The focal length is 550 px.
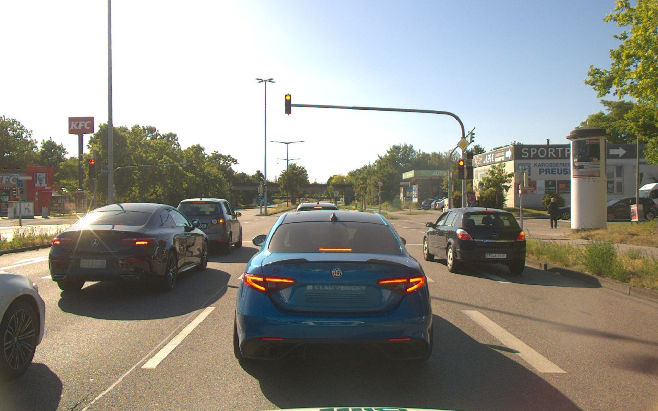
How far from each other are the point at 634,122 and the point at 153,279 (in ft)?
51.8

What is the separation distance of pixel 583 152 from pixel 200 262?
17.1 m

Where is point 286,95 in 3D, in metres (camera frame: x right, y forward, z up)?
(-2.10, 24.19, 4.45)

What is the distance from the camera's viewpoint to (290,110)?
2436 centimetres

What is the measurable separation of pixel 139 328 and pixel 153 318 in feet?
1.59

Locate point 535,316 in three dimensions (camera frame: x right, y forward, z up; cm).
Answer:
(279, 769, -152)

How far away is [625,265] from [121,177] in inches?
2645

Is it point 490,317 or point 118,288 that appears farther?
point 118,288

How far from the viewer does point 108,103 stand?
25347 mm

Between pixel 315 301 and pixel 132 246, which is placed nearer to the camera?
pixel 315 301

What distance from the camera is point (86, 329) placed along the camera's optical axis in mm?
6614

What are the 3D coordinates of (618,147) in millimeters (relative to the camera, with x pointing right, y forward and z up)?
(28537, 55614, 5257)

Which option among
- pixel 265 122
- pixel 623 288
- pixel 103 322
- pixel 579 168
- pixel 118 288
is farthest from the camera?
pixel 265 122

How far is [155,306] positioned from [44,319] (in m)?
3.18

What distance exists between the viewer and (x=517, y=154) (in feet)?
182

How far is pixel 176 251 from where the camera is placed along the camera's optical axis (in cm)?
975

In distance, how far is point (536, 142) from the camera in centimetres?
5569

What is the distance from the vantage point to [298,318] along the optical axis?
4537mm

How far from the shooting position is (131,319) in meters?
7.59

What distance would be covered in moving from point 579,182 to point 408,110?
772 cm

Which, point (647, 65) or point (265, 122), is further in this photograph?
point (265, 122)

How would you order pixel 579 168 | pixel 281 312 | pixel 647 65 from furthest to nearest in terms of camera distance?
pixel 579 168 > pixel 647 65 > pixel 281 312

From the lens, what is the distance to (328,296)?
4.57m
